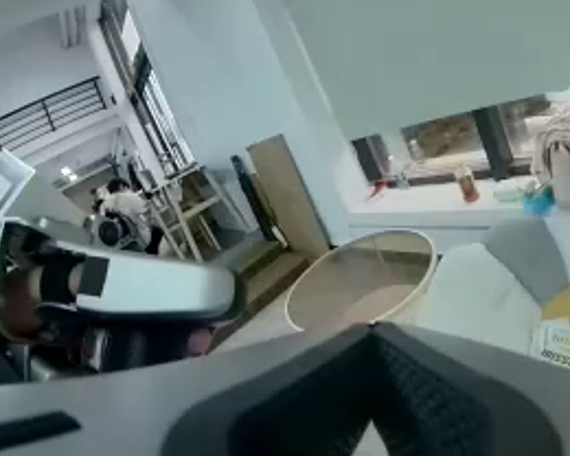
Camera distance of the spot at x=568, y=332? around 27.8 in
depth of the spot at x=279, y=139 around 85.8 in
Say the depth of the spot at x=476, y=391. around 2.5 in
